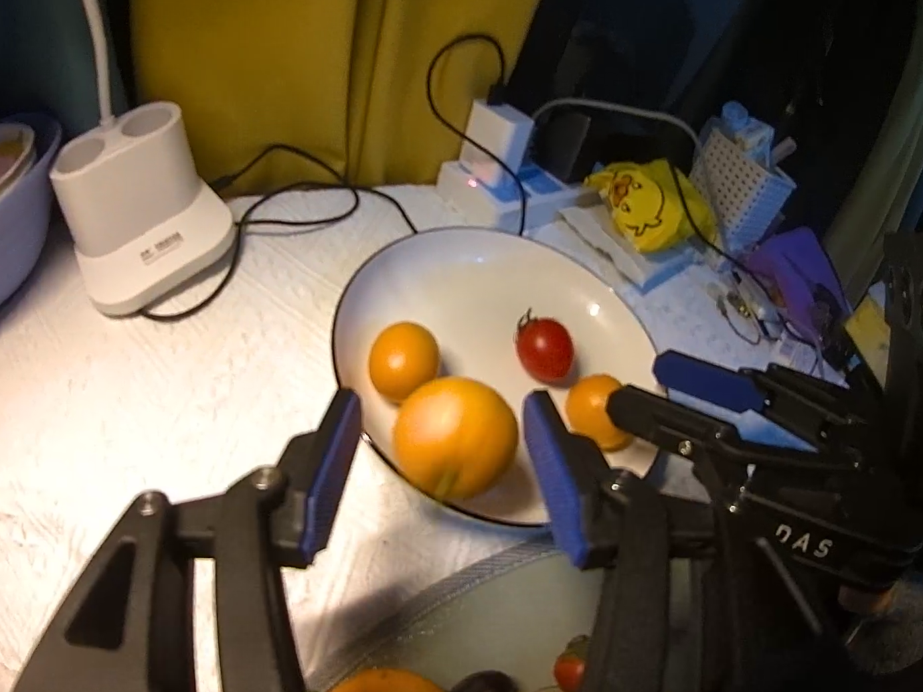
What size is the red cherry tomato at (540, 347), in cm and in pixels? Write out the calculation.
Physical size ≈ 3.2 cm
Edge pixels: (515, 337), (572, 360)
Size in the image = √((572 - 515)² + (360 - 337)²) = 61 px
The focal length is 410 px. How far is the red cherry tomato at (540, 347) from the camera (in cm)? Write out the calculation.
Distance from the camera = focal length × physical size / size in the image = 410 × 3.2 / 61 = 21.5 cm
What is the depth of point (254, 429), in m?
0.16
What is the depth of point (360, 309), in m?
0.20
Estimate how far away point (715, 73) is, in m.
0.46
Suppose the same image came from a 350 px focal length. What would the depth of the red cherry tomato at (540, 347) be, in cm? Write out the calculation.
Distance from the camera = focal length × physical size / size in the image = 350 × 3.2 / 61 = 18.4 cm
